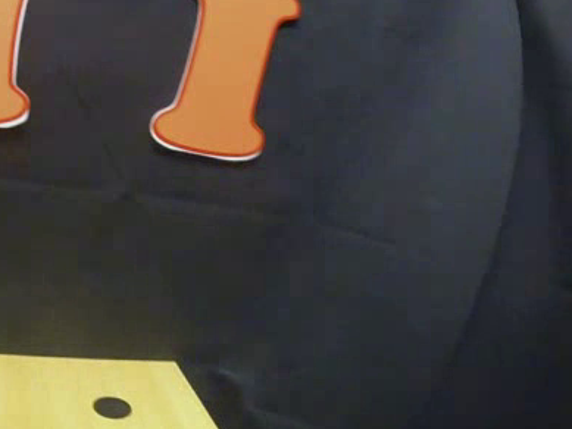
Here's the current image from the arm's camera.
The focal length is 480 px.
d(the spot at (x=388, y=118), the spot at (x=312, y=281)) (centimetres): 33.1
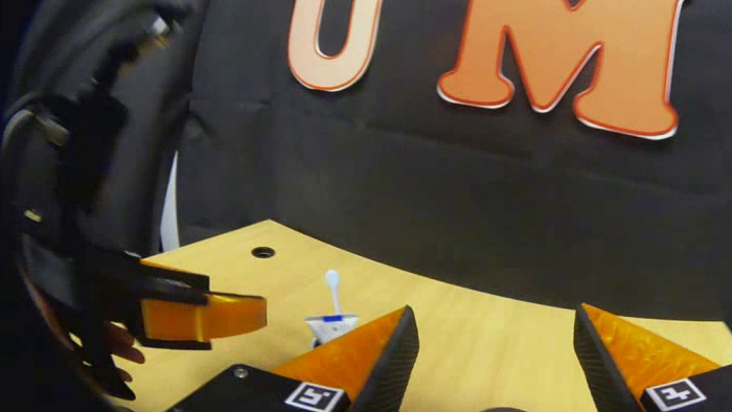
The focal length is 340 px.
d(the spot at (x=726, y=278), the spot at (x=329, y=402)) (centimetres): 63.6
